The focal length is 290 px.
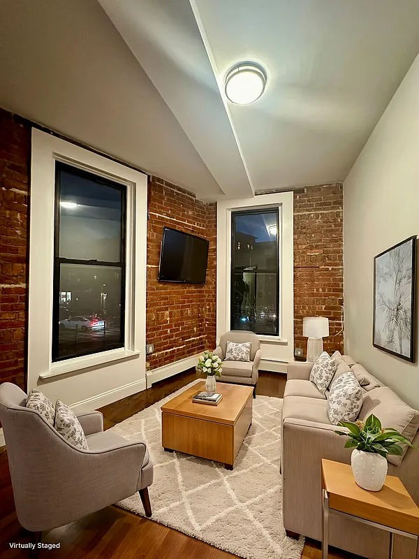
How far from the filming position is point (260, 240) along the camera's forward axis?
5449 mm

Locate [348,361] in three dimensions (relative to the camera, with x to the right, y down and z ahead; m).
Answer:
(1.59, 0.94, 3.28)

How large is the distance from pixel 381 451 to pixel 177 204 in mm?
4456

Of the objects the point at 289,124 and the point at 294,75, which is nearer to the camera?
the point at 294,75

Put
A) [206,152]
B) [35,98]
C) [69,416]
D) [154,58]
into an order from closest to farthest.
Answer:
1. [69,416]
2. [154,58]
3. [35,98]
4. [206,152]

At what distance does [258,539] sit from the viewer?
5.53 feet

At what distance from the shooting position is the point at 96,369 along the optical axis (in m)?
3.61

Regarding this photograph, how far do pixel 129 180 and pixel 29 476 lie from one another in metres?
3.64

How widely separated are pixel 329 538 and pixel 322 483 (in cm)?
35

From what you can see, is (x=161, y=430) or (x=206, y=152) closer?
(x=161, y=430)

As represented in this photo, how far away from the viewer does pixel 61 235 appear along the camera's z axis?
11.3ft

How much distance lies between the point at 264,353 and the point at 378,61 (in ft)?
14.0

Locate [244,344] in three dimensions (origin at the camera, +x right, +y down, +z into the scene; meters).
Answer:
(0.53, 0.97, 4.31)

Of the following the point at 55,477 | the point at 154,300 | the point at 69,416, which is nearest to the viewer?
the point at 55,477

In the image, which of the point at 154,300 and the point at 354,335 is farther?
the point at 154,300

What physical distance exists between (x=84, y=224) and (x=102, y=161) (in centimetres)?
85

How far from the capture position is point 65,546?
1629mm

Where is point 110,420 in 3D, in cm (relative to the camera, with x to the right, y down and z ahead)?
(-111, 159, 321)

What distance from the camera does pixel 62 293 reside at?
136 inches

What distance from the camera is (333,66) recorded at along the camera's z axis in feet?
7.16

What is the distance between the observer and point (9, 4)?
67.2 inches

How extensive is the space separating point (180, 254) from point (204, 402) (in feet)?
9.20

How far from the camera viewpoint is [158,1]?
1.58 meters
